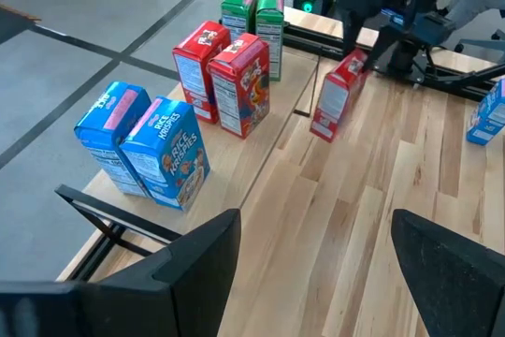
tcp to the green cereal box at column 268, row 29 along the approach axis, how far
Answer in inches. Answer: around 15.0 inches
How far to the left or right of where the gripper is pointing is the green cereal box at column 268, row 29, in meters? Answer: left by 0.046 meters
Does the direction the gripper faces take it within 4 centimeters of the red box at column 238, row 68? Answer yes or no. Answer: no
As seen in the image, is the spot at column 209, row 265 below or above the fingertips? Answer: below
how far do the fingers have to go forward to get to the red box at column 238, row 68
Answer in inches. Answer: around 10.9 inches
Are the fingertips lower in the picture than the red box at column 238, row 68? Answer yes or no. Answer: yes
